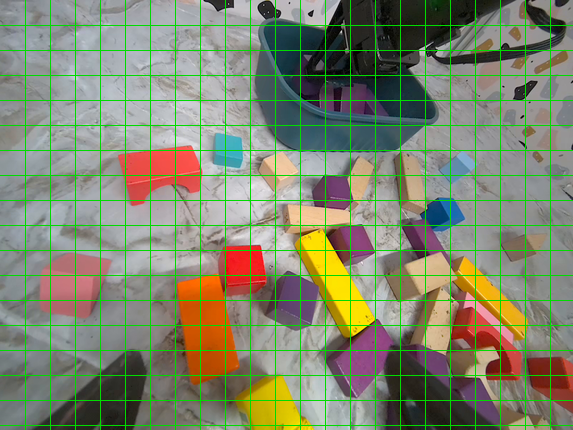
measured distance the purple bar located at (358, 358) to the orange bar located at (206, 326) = 0.123 m
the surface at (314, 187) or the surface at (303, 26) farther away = the surface at (303, 26)
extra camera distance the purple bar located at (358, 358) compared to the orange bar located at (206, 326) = 0.045 m
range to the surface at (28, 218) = 0.156 m
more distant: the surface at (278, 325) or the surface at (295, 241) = the surface at (295, 241)
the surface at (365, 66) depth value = 0.235 m
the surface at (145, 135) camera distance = 0.225 m
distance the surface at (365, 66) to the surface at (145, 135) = 0.217 m
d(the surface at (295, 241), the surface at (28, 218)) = 0.208 m
